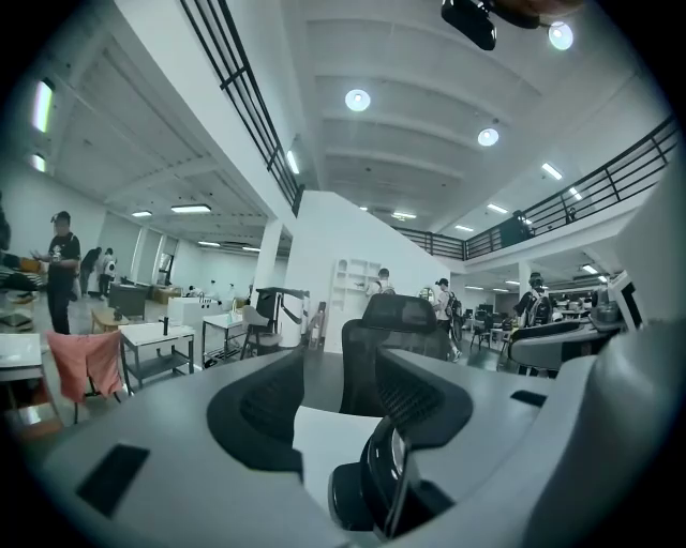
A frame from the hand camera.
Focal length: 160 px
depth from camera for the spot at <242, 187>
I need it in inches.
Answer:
around 76.9 inches
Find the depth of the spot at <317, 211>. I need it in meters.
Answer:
around 3.946 meters
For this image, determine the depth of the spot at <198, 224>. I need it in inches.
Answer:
around 162.9 inches
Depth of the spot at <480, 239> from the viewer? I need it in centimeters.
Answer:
around 462.5 centimeters
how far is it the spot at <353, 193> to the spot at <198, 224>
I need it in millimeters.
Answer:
around 6394 millimeters
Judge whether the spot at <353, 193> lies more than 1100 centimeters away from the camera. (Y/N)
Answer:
N
